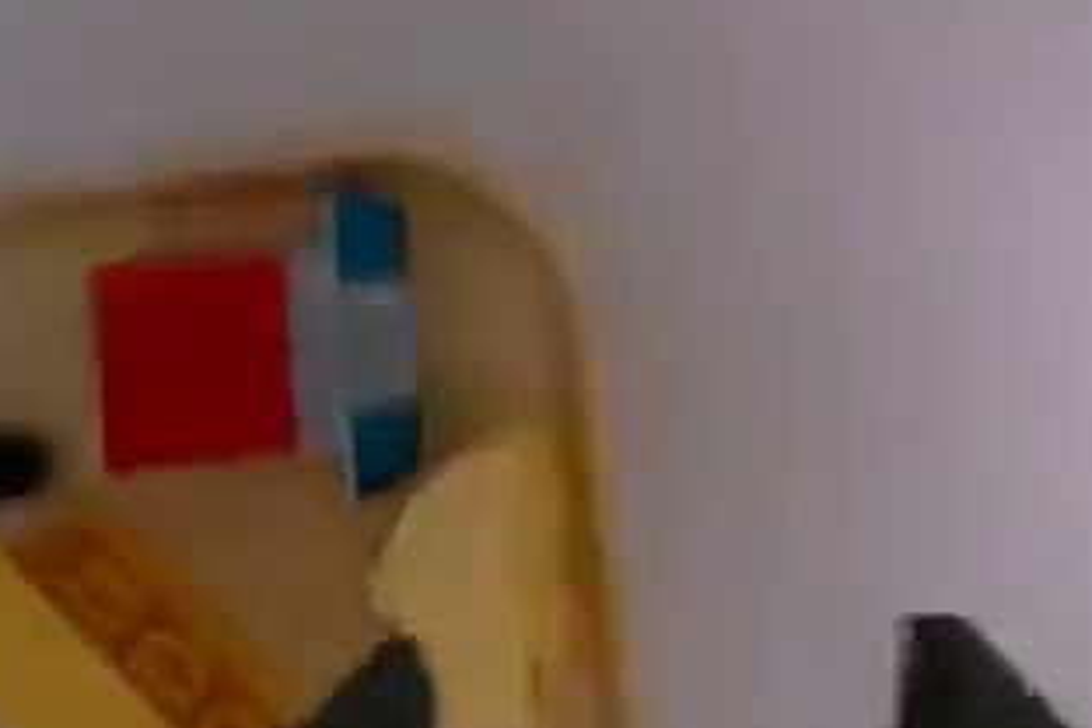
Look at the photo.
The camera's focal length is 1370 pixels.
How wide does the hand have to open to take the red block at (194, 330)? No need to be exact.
28 mm

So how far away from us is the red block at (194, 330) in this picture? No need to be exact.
213 mm

